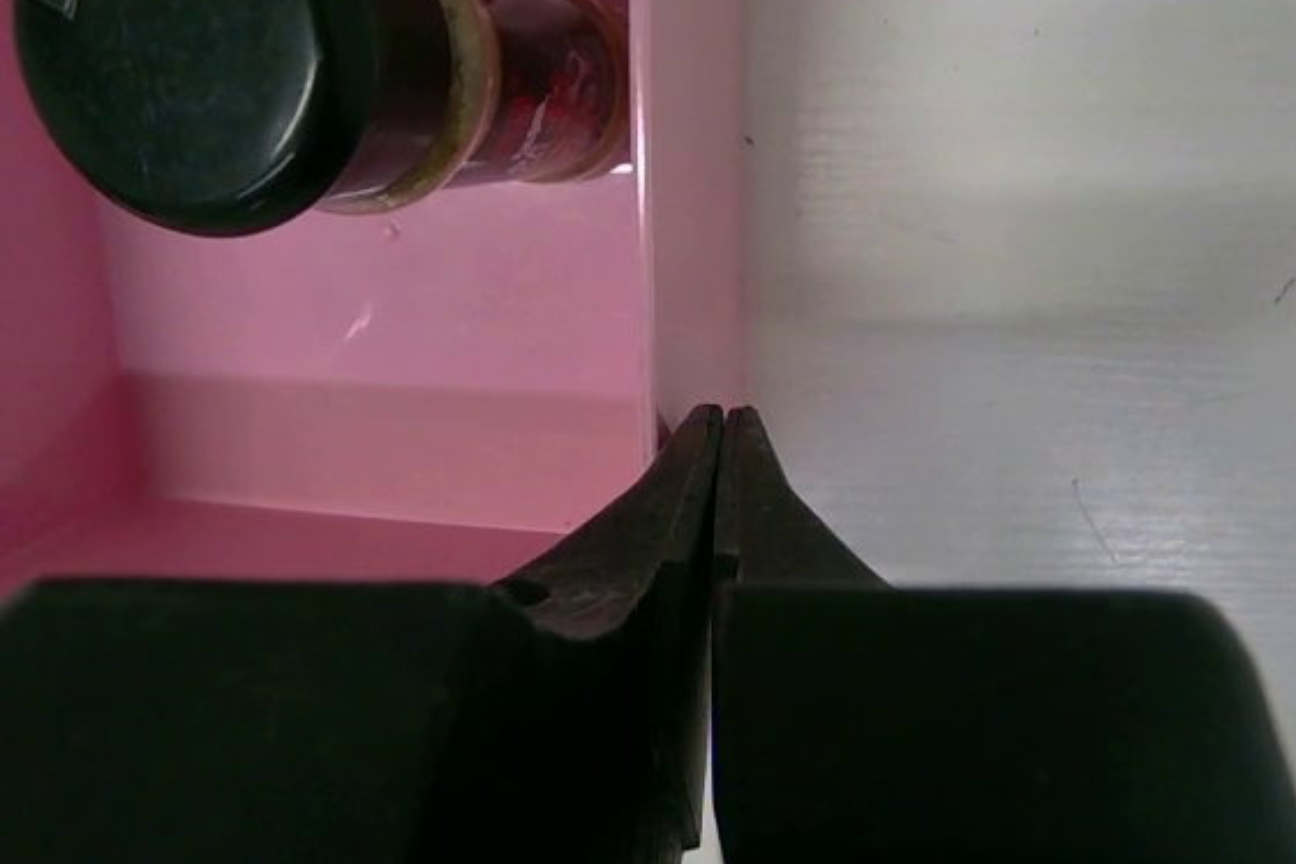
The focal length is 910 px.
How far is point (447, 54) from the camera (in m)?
0.110
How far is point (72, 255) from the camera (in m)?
0.211
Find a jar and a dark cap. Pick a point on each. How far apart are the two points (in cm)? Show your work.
Jar: at (248, 51), depth ≈ 9.0 cm
Dark cap: at (197, 17), depth ≈ 9.0 cm
Difference across the image ≈ 0.6 cm
Depth difference = 9.0 - 9.0 = 0.0 cm
Straight-line distance = √(difference across the image² + depth difference²) = √(0.6² + 0.0²) = 0.6 cm
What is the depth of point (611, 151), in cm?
18.3
